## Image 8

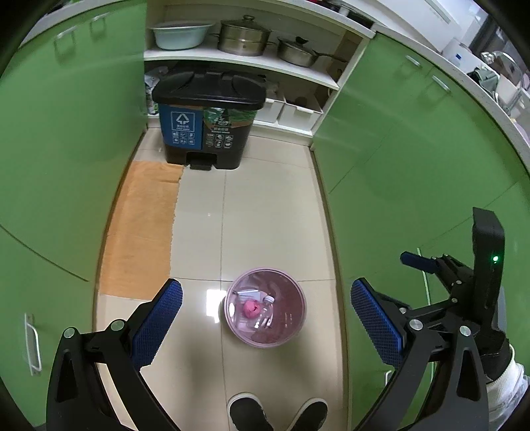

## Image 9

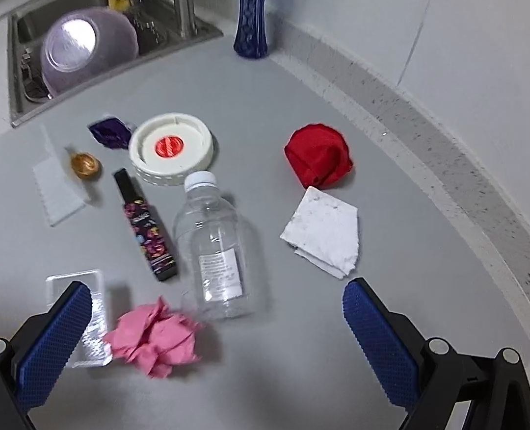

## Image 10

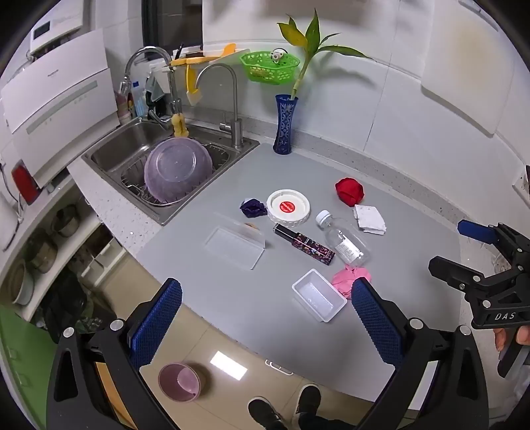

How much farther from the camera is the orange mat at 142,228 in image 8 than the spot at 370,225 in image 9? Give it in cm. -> 35.7
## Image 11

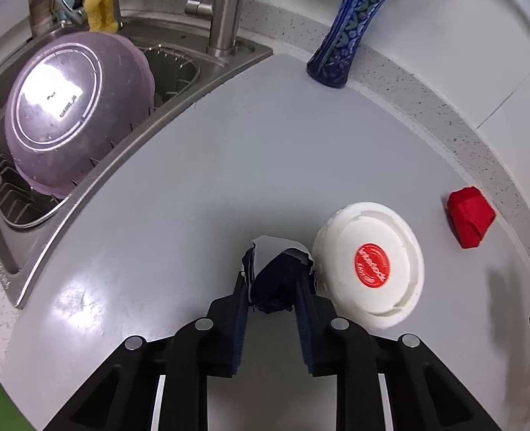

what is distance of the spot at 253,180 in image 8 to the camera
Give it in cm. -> 90.5
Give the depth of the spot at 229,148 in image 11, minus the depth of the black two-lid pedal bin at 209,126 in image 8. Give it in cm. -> -47.3
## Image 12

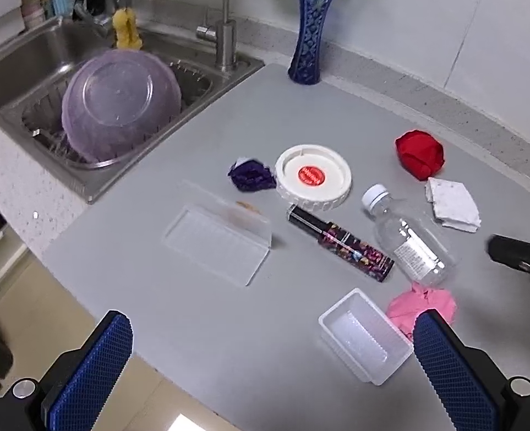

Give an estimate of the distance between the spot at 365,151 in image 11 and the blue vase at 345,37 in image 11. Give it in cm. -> 13.6
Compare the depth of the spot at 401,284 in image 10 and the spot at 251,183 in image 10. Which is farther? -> spot at 251,183 in image 10
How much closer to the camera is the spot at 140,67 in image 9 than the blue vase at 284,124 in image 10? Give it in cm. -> 10.0
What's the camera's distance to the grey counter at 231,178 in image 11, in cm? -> 16.8
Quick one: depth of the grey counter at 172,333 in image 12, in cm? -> 29.6
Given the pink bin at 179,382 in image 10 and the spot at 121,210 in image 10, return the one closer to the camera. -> spot at 121,210 in image 10
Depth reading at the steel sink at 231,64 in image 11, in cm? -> 23.2
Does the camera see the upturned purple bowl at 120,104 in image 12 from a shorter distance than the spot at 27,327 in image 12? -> Yep.
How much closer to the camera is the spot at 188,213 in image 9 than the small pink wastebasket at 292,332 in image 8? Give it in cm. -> 19.2
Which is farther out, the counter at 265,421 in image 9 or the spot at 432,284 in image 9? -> spot at 432,284 in image 9
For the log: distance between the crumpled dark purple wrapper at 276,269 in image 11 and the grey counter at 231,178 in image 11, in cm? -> 8.2
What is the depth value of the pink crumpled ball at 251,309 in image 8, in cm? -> 60.7
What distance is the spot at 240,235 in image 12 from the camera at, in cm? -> 36.4
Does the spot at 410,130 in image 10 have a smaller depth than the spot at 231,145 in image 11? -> Nope.
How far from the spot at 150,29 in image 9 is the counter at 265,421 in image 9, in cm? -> 65.1
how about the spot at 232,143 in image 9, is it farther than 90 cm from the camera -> Nope.
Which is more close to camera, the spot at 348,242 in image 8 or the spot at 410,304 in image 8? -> spot at 410,304 in image 8
